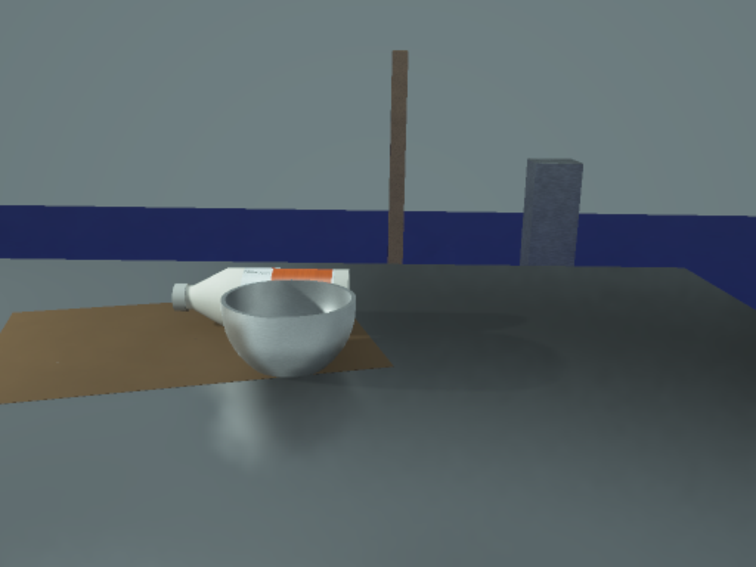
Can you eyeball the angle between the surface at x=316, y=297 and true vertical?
6°
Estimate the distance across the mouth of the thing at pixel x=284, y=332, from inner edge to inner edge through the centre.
0.117 m
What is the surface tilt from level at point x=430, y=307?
0°
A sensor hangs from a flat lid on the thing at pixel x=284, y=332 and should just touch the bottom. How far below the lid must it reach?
0.060 m
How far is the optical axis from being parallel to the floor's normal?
74°
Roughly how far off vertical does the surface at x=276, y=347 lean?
15°
